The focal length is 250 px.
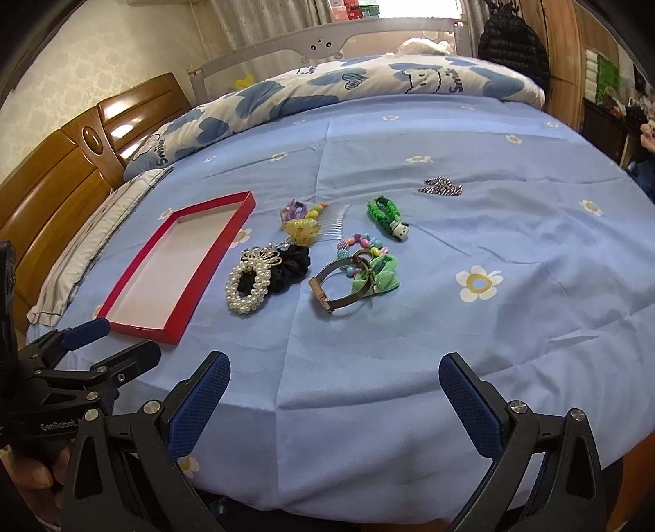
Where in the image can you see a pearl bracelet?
(247, 286)

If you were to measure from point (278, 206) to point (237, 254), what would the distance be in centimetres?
11.4

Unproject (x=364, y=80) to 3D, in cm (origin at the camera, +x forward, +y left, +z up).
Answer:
(71.9, -12.0, 75.4)

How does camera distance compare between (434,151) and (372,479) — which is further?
(434,151)

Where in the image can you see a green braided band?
[387, 215]

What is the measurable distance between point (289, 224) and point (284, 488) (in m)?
0.269

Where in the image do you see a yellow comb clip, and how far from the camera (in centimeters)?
(305, 227), 29.3 centimeters

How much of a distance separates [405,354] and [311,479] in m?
0.119

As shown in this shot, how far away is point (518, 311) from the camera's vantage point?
0.572ft

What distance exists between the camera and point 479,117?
1.799ft

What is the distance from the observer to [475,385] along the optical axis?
7.9 cm

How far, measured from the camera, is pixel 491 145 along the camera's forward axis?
1.360 feet

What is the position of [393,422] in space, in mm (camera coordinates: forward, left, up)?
(152, -42, -99)

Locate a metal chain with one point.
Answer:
(440, 186)

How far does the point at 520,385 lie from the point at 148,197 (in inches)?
40.88

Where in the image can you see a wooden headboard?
[61, 175]

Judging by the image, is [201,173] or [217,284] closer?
[217,284]

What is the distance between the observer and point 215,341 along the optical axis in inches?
9.15

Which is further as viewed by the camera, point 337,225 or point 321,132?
point 321,132

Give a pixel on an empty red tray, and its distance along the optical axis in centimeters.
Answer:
[204, 266], 29.1 centimeters

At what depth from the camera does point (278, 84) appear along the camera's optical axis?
78.7 centimetres

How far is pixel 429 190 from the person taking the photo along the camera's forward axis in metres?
0.338

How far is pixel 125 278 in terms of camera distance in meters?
0.336
